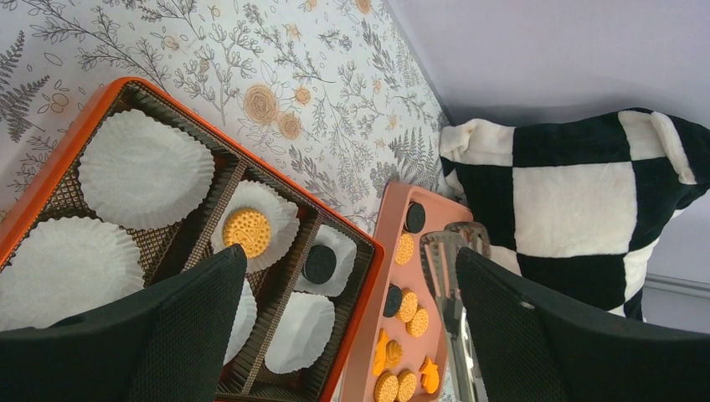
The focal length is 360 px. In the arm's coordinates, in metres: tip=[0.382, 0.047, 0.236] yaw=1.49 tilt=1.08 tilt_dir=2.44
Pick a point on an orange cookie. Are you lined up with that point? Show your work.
Orange cookie: pixel (408, 307)
Where the gripper would land if lowered straight down: (164, 214)
Offset right in the image ~ 0.334 m
Offset up in the image ~ -0.166 m
Image right, in the arm's axes = (cos(yaw), sin(yaw)) = (cos(1.49), sin(1.49)) = (0.081, 0.997)
Image up, in the arm's axes = (-sin(yaw), cos(yaw)) = (-0.997, 0.081)
Move = offset right * image right + offset up * image up = 0.334 * (0.081, 0.997) + (-0.166) * (-0.997, 0.081) = (0.193, 0.320) m
New position = tip + move = (0.382, 0.047) + (0.193, 0.320) = (0.575, 0.367) m
Length of the move = sqrt(0.193**2 + 0.320**2) = 0.374 m
Lined up (within 0.02 m)? 0.374 >= 0.02, so no
